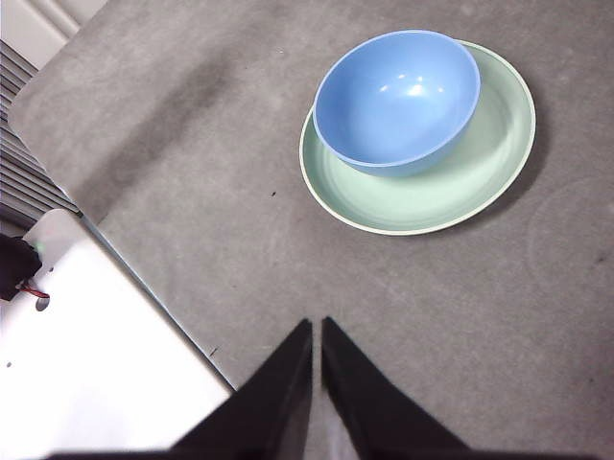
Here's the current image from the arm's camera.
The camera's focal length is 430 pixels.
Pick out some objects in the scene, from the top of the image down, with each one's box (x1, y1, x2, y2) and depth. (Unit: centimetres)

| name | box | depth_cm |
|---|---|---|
| blue bowl | [314, 30, 481, 176] | 40.7 |
| light green plate | [300, 42, 535, 235] | 36.8 |

